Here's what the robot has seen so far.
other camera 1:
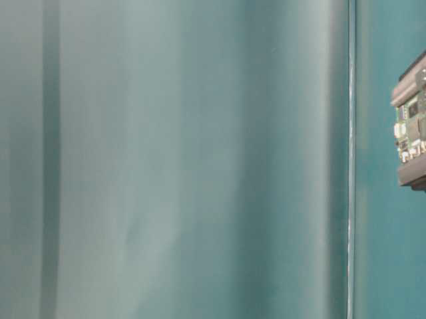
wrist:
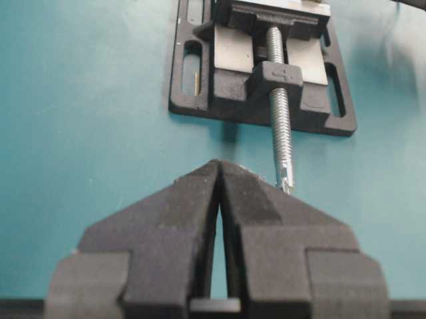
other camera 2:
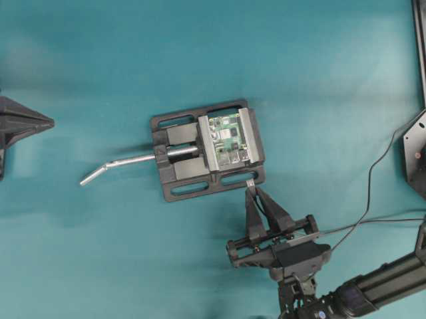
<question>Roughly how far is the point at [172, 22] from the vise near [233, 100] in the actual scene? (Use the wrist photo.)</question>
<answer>13.1 centimeters</answer>
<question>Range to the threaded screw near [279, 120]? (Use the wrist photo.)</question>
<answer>30.6 centimeters</answer>
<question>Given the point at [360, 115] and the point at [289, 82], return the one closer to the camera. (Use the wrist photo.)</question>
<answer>the point at [289, 82]</answer>
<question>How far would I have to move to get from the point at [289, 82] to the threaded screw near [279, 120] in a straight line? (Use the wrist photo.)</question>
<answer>3.1 centimeters</answer>
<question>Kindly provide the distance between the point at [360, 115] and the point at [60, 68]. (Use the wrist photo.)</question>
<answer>27.1 centimeters</answer>
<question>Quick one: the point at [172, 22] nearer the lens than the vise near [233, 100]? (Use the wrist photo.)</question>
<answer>no</answer>
